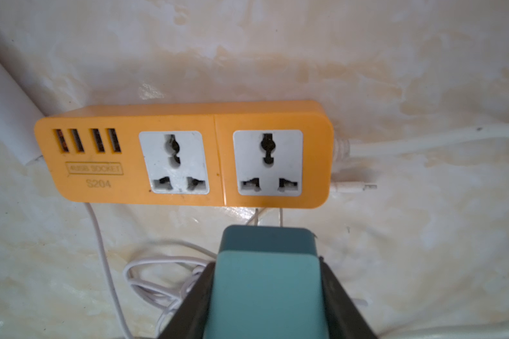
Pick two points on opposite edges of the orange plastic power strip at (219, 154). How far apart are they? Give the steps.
Physical size ≈ 15.1 cm
Edges: (43, 154), (332, 154)
Size in the image = 332 - 43 = 289 px
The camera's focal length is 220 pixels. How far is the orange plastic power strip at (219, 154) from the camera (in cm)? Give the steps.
Depth = focal length × physical size / size in the image = 220 × 15.1 / 289 = 11.5 cm
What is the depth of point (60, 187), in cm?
12.3
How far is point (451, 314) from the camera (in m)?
0.170
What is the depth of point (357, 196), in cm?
14.2
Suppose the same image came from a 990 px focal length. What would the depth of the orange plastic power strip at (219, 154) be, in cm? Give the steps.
Depth = focal length × physical size / size in the image = 990 × 15.1 / 289 = 51.7 cm
